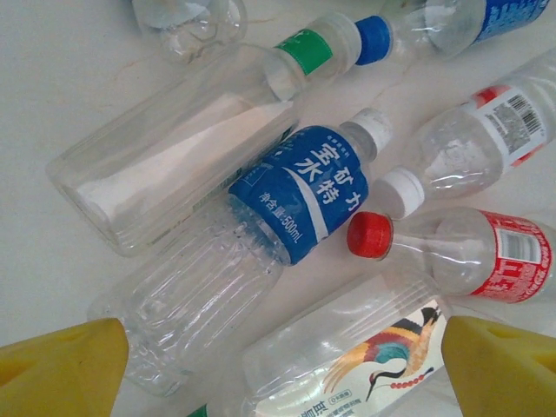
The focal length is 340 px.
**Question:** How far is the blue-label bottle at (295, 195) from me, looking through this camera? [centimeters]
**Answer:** around 17.9cm

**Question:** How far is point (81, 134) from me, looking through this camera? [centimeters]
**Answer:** around 21.5cm

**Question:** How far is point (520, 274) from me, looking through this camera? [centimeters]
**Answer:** around 21.9cm

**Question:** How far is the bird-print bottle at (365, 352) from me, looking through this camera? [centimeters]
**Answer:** around 17.8cm

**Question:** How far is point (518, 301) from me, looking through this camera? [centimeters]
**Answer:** around 23.6cm

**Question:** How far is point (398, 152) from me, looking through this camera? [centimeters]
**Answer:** around 27.4cm

